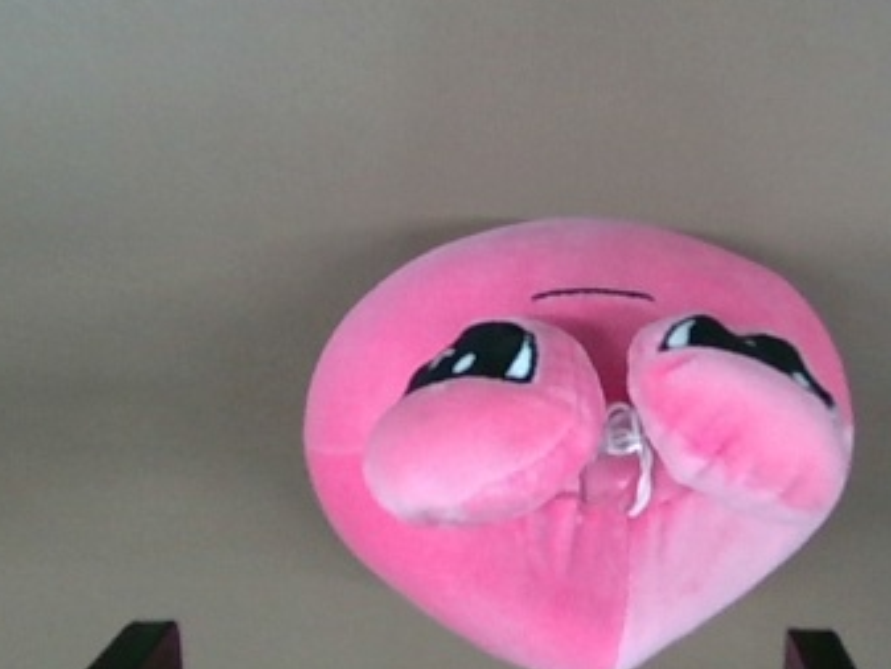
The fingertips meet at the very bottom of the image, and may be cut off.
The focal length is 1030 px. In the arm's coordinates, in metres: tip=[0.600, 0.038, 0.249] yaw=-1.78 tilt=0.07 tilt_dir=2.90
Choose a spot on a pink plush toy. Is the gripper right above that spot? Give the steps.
Pink plush toy: pixel (556, 411)
Spot straight below the gripper: (509, 514)
Error right in the image ≈ 0.010 m
Error up in the image ≈ 0.021 m
Image right, in the arm's axes = (cos(yaw), sin(yaw)) = (cos(-1.78), sin(-1.78)) = (-0.208, -0.978)
Image up, in the arm's axes = (-sin(yaw), cos(yaw)) = (0.978, -0.208)
Move = error right · image right + error up · image up = 0.010 · (-0.208, -0.978) + 0.021 · (0.978, -0.208) = (0.018, -0.014) m
Goal = tip + move = (0.600, 0.038) + (0.018, -0.014) = (0.618, 0.024) m
Distance to move = √(0.018² + (-0.014)²) = 0.023 m
Lined up (within 0.02 m)? 0.023 ≥ 0.02, so no
